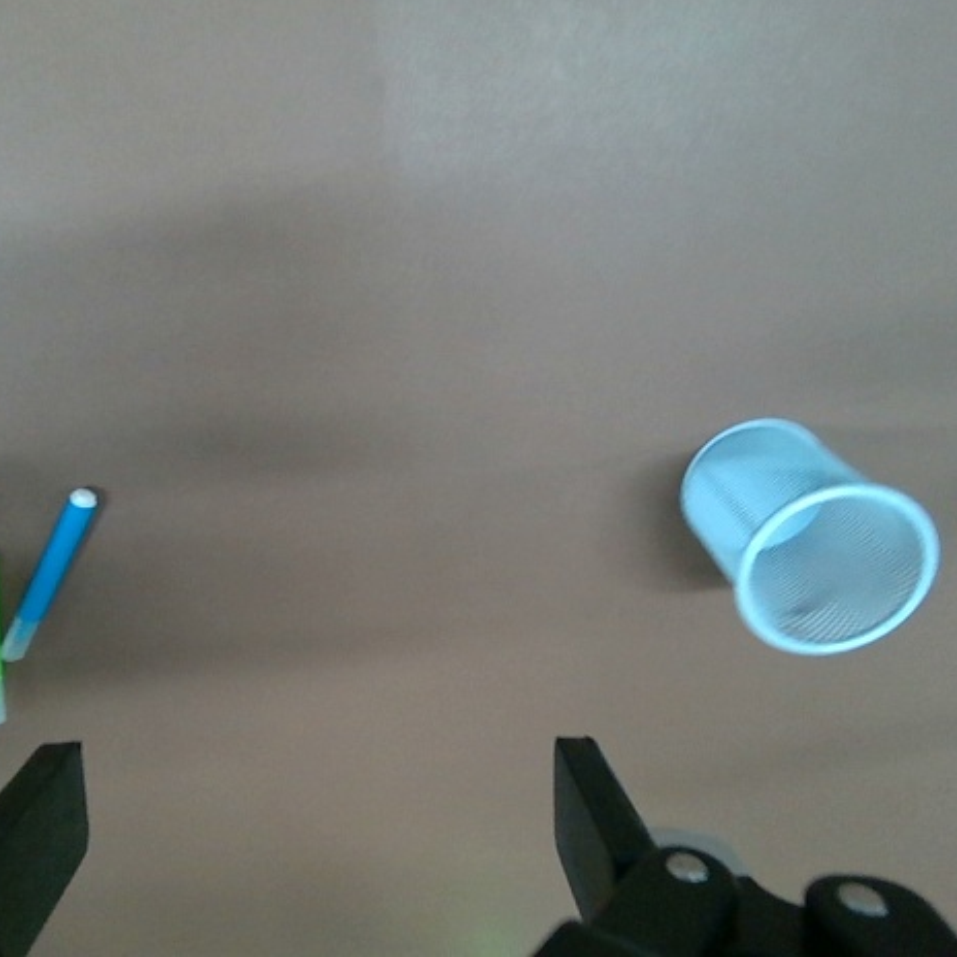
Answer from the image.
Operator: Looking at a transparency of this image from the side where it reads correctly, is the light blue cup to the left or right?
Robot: right
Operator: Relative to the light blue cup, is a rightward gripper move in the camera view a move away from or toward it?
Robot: toward
